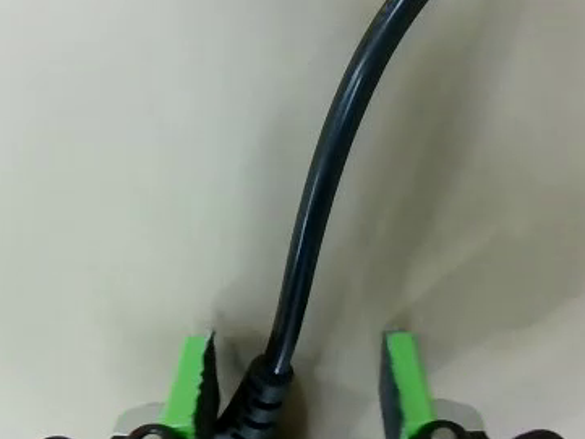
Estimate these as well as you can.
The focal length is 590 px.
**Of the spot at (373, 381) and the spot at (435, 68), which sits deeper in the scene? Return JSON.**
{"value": "spot at (373, 381)"}

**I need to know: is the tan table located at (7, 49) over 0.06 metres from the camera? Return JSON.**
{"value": true}

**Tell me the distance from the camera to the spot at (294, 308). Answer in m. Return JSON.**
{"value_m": 0.140}

